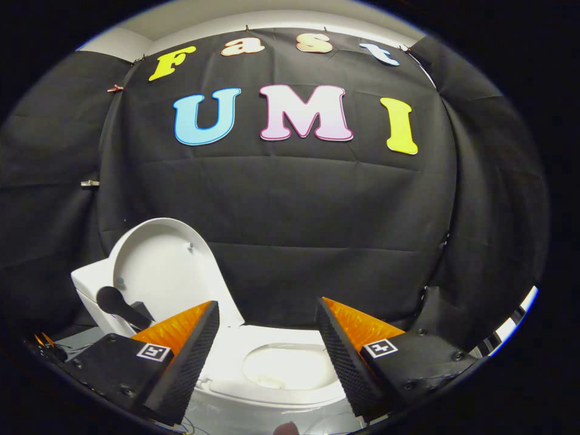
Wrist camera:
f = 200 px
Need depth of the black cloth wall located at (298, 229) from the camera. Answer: I'd say 30.1 in.
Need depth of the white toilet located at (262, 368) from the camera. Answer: I'd say 16.6 in.
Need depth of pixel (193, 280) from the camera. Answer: I'd say 17.5 in.
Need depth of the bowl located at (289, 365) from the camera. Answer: I'd say 17.6 in.
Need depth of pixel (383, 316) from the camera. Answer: I'd say 32.6 in.
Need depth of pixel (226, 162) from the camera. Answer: I'd say 28.8 in.
